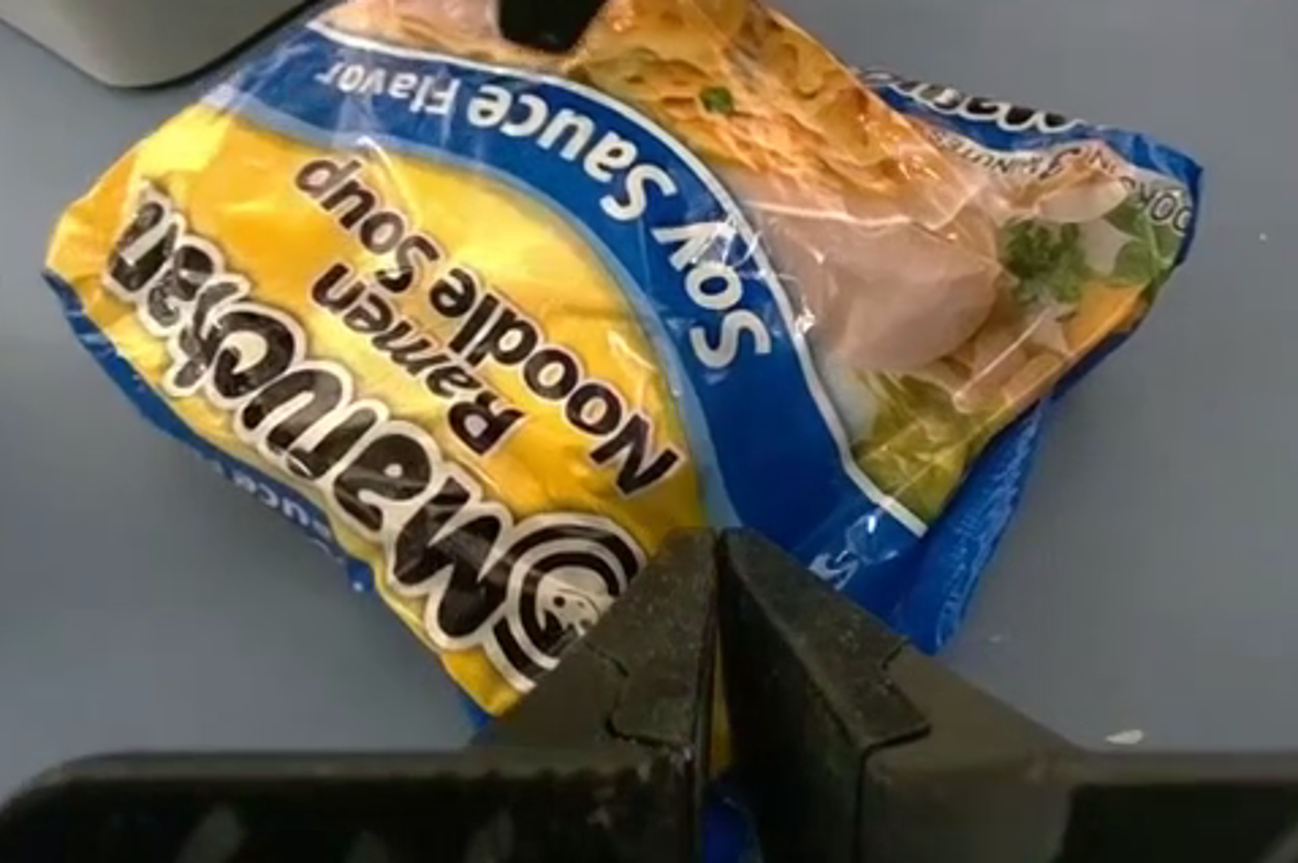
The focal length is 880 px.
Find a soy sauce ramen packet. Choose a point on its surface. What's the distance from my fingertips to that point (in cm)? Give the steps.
Where the fingertips would meet: pixel (719, 569), depth ≈ 11.0 cm
Soy sauce ramen packet: pixel (549, 308), depth ≈ 9.9 cm
Ahead = object depth - fingertip depth = 9.9 - 11.0 = -1.1 cm
Right of the fingertips ≈ -2.0 cm
Down from the fingertips ≈ -3.1 cm
Total distance = √(ahead² + right² + down²) = √((-1.1)² + (-2.0)² + (-3.1)²) = 3.8 cm
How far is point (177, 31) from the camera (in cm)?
21.1
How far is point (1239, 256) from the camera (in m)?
0.123
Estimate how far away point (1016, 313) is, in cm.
10.1
